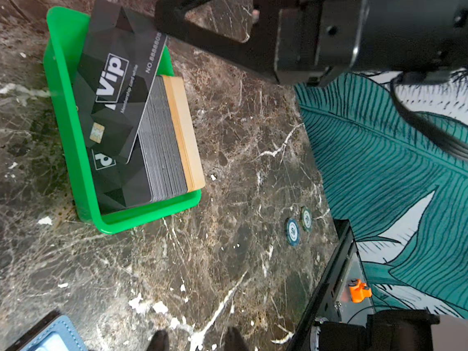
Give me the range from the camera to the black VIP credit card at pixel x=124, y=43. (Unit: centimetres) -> 16.8 centimetres
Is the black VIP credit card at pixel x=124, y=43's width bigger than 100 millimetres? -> Nope
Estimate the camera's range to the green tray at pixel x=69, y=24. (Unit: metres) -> 0.172 metres
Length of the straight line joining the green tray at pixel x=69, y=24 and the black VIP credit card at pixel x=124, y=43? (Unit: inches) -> 1.5 inches
